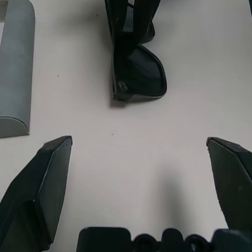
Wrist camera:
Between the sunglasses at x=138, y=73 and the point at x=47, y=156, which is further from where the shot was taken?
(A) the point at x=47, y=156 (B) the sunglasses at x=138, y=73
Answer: B
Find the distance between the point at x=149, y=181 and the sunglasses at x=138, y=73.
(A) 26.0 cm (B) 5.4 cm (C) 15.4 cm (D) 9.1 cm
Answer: D
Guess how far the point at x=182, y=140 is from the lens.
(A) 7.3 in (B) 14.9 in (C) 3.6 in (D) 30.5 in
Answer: A
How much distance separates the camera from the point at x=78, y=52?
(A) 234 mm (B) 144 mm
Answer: A
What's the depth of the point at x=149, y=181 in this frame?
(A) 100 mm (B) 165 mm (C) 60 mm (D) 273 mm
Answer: B
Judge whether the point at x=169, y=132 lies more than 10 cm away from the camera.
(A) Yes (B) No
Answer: A
